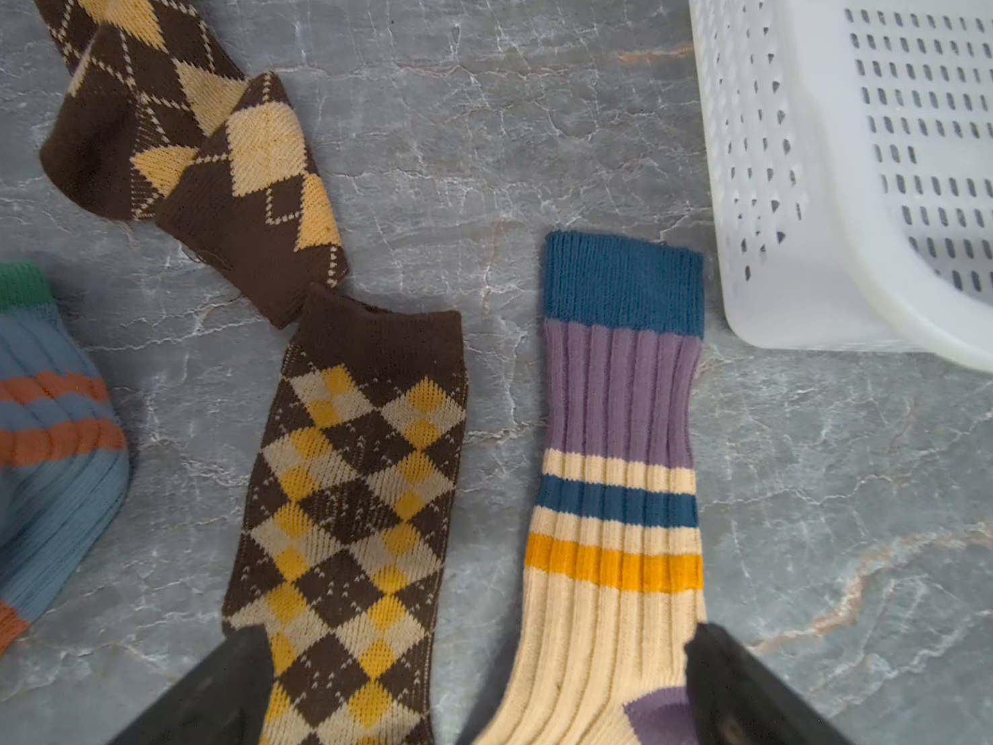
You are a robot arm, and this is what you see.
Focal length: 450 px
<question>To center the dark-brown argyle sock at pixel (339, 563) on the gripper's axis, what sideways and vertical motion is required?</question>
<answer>Left by 5 cm / down by 4 cm</answer>
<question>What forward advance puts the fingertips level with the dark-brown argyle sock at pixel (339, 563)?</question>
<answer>About 6 cm</answer>
